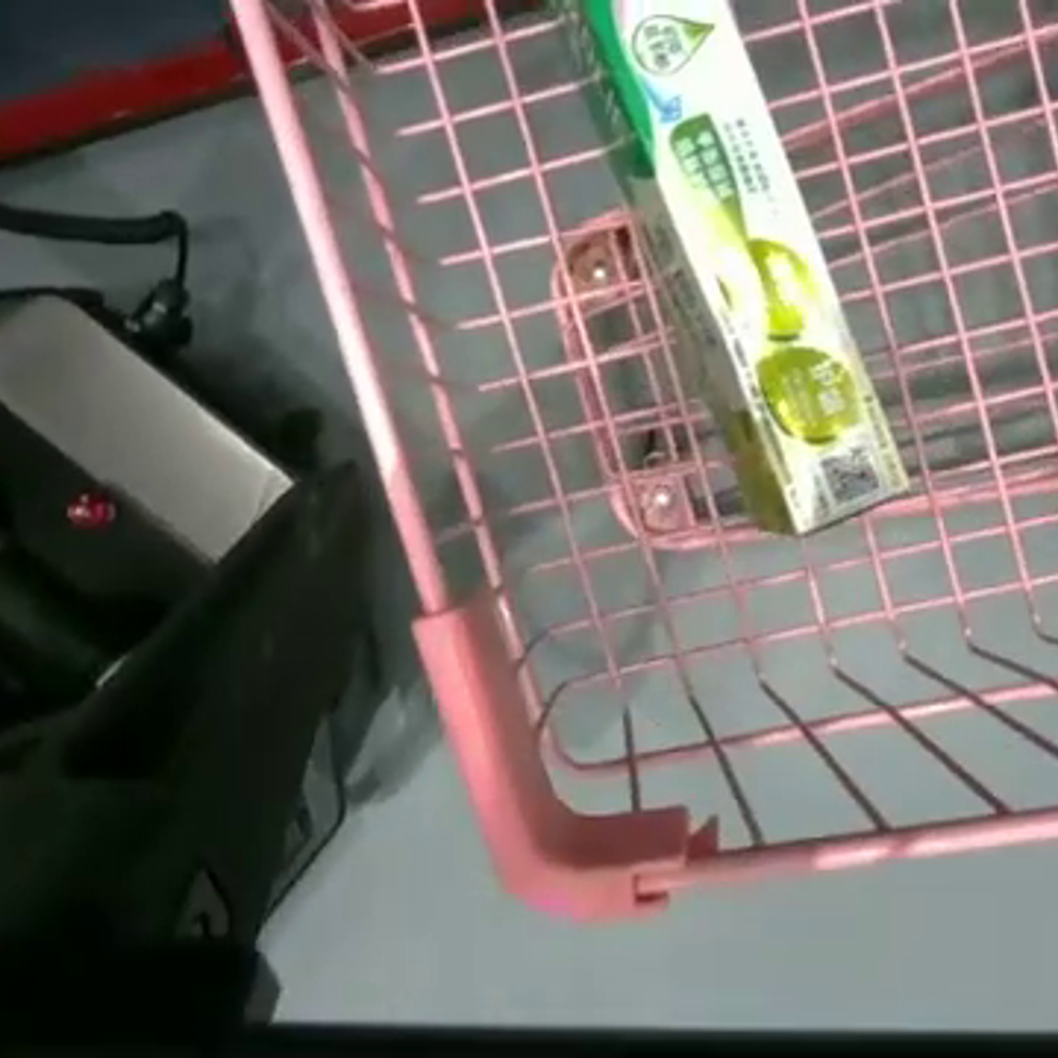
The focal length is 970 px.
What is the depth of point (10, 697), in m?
0.82
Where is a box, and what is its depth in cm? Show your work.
Pixel: (739, 265)
Edges: (665, 276), (808, 222)
Size in pixels = √((808 − 665)² + (276 − 222)²) = 153 px
Real size ≈ 5.1 cm
Depth = focal length × real size ÷ size in pixels = 970 × 5.1 ÷ 153 = 32.3 cm
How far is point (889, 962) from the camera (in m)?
1.00
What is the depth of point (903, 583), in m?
0.93
